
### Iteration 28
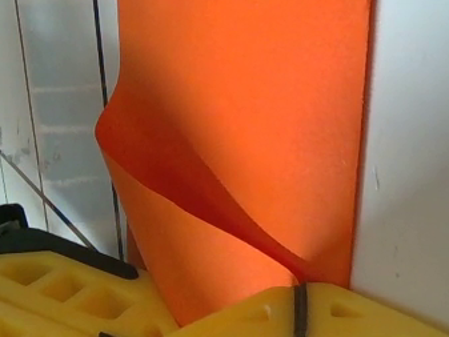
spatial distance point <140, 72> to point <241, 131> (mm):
46
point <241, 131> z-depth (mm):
105

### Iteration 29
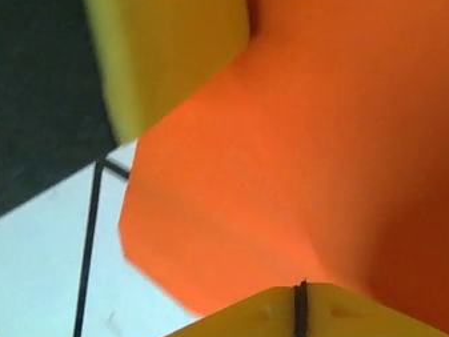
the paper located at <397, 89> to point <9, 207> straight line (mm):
74
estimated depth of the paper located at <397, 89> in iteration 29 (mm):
99
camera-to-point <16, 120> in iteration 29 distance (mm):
91

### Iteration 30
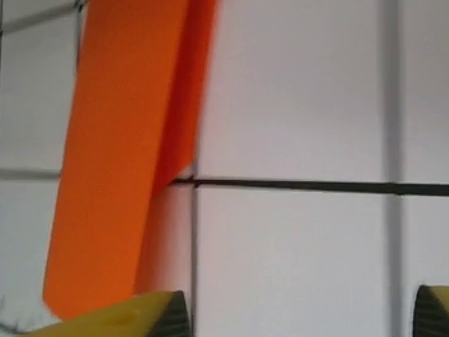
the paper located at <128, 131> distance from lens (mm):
256
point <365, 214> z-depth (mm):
185

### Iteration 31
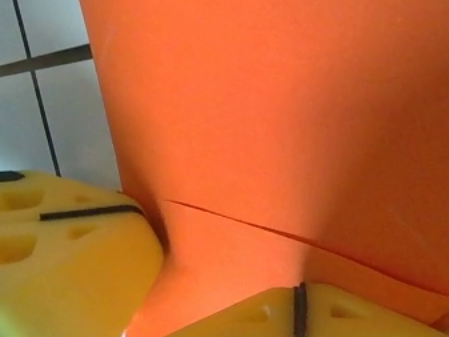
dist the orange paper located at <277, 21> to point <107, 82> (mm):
63
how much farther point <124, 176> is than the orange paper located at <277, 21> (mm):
57
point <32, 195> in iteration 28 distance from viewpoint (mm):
295
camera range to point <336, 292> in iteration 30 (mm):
194
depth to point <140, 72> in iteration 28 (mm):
139
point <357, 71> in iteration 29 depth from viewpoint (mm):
103
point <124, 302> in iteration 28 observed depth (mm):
130
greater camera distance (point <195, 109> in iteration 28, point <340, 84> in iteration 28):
point <195, 109> in iteration 28
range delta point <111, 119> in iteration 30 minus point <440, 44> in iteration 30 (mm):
104
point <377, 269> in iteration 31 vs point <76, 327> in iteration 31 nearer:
point <377, 269> in iteration 31
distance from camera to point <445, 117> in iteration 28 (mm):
66
